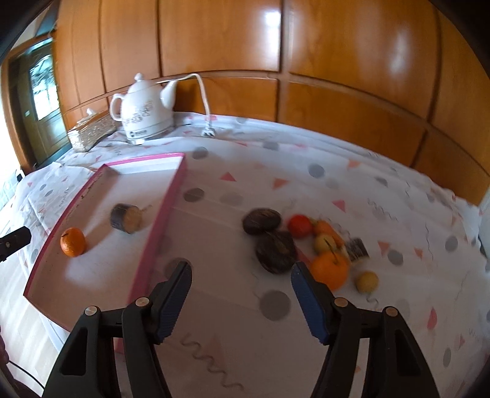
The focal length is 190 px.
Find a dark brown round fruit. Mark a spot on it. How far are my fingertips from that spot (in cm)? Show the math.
Where the fingertips would meet: at (242, 265), depth ≈ 12.9 cm
Dark brown round fruit: at (259, 221), depth ≈ 20.3 cm
Forward = object depth - fingertip depth = 20.3 - 12.9 = 7.4 cm
Right of the fingertips ≈ 1.9 cm
Down from the fingertips ≈ -2.7 cm
Straight-line distance = sqrt(forward^2 + right^2 + down^2) = sqrt(7.4^2 + 1.9^2 + (-2.7)^2) = 8.1 cm
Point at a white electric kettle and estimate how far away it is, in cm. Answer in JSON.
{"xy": [147, 107], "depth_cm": 37.4}
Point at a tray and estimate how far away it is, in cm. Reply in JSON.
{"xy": [111, 274], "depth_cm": 16.7}
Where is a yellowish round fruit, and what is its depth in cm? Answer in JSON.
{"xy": [368, 281], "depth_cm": 15.5}
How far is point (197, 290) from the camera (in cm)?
16.7
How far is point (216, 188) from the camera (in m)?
0.279
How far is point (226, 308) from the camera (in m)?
0.156
